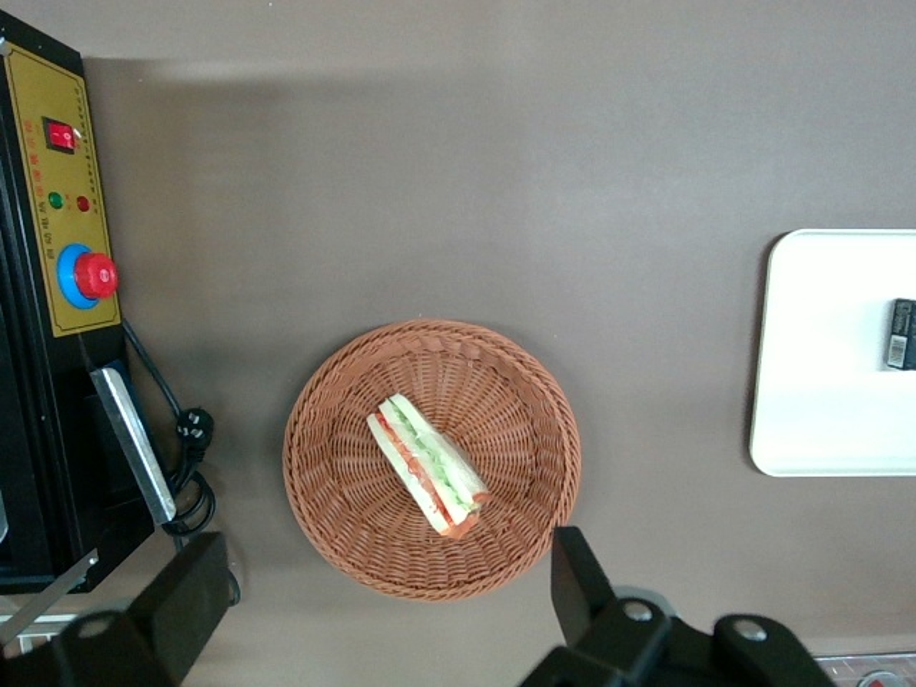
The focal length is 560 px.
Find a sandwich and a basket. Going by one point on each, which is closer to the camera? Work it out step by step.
Sandwich: at (430, 464), depth ≈ 50.5 cm
Basket: at (331, 500), depth ≈ 57.7 cm
Comparison: 50.5 < 57.7
Answer: sandwich
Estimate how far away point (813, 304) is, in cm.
57.6
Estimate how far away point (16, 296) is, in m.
0.43
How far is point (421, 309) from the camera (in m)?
0.57
